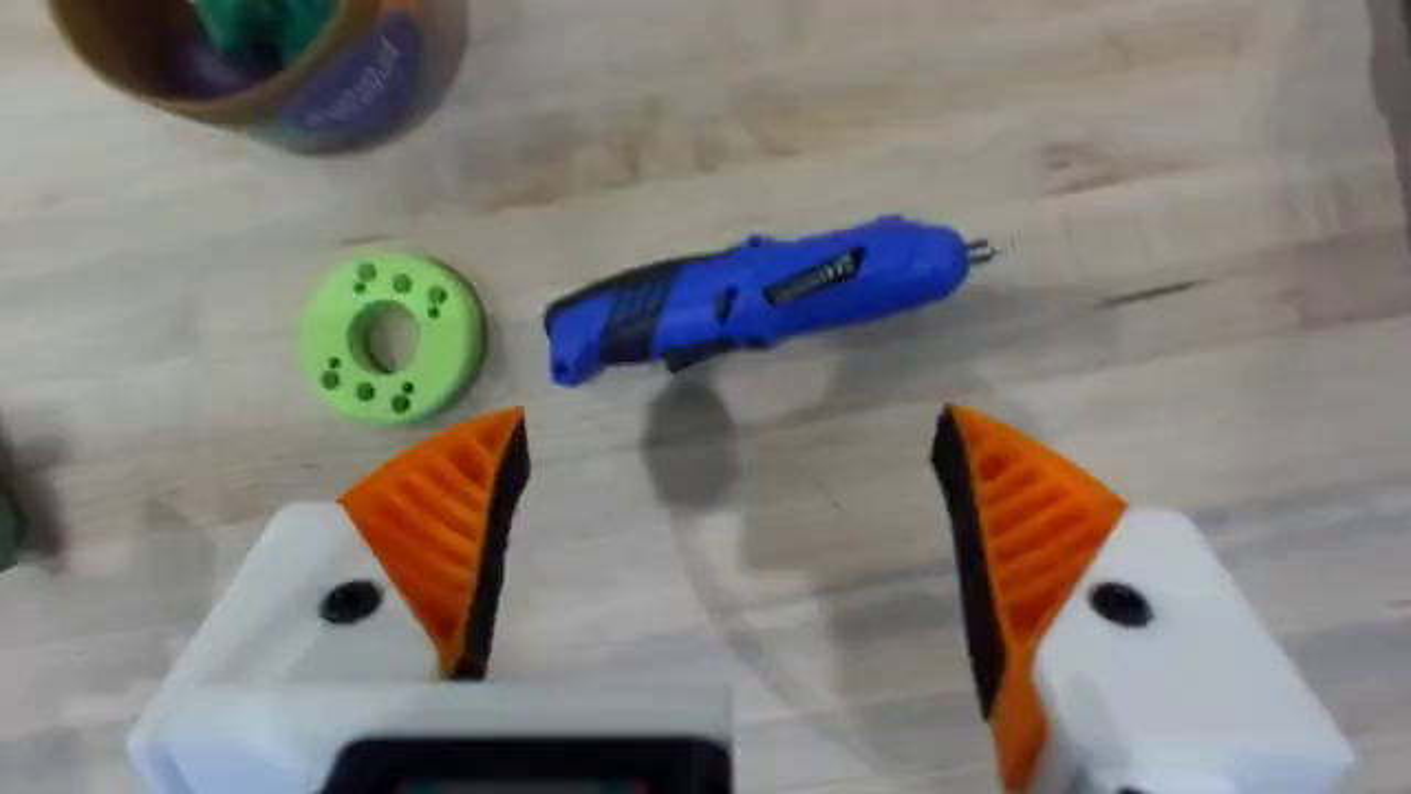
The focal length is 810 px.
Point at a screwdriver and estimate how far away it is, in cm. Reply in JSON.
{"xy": [759, 296], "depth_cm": 35.0}
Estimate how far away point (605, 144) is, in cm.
42.1
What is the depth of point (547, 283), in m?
0.420
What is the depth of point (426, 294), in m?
0.402
